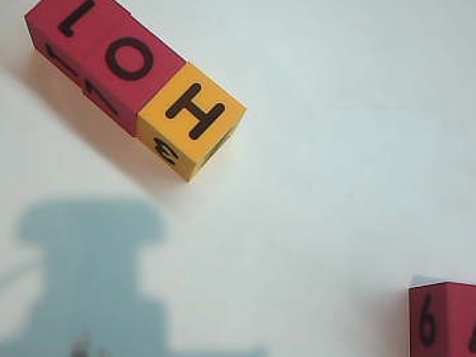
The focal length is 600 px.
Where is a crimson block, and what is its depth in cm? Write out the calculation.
Position in the image: (130, 65)
Edges: (97, 46), (153, 94)
Span in the image = sqrt((153 - 97)^2 + (94 - 46)^2) = 74 px
Real span ≈ 4.7 cm
Depth = focal length * real span / span in the image = 600 * 4.7 / 74 = 38.1 cm
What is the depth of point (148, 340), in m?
0.384
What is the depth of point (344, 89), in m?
0.443
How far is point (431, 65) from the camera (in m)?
0.452
